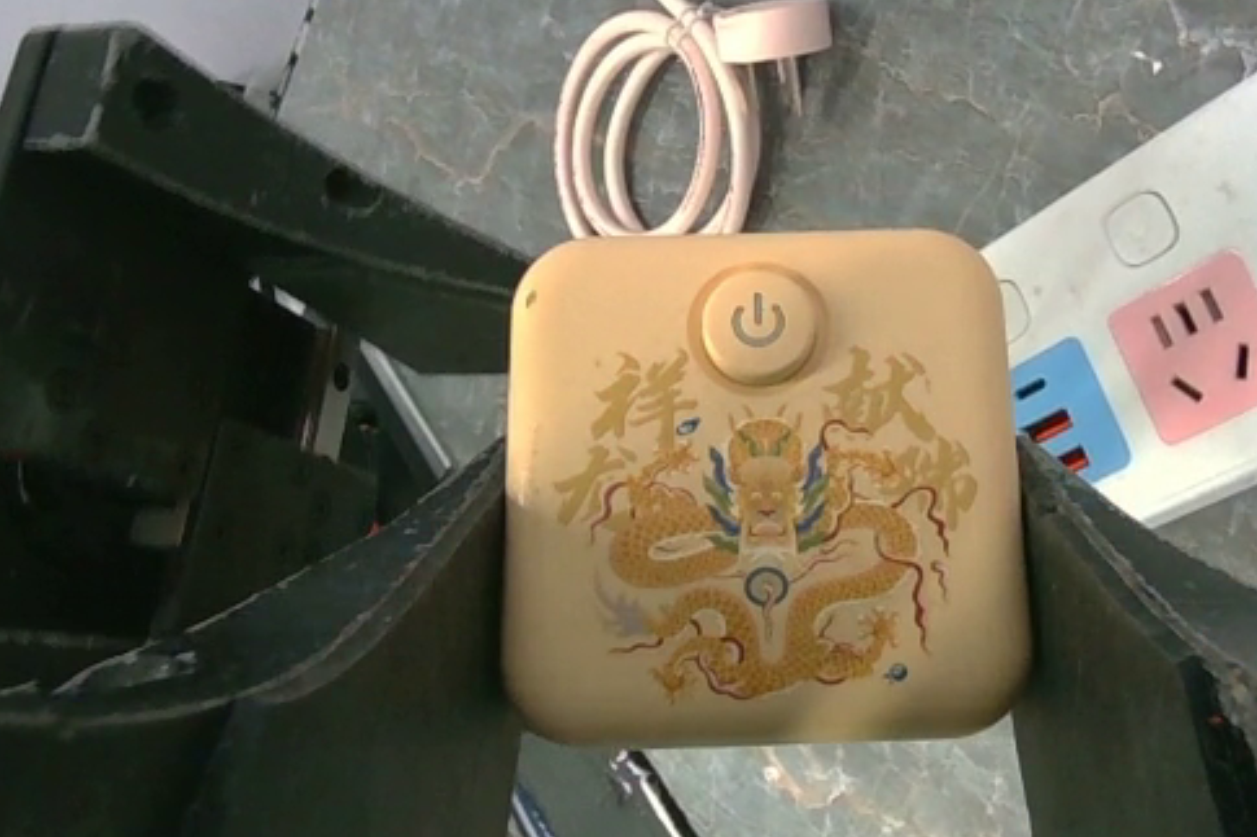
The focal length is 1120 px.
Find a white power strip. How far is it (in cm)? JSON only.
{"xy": [1188, 200], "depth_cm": 25.2}
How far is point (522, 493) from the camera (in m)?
0.119
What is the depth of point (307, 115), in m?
0.616
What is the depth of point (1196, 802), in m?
0.080
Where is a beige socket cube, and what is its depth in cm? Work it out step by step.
Location: (760, 434)
Edges: (509, 496), (1017, 481)
Apparent size = √((1017 - 509)² + (496 - 481)²) = 508 px
Physical size ≈ 5.4 cm
Depth = focal length · physical size / apparent size = 1120 · 5.4 / 508 = 11.9 cm
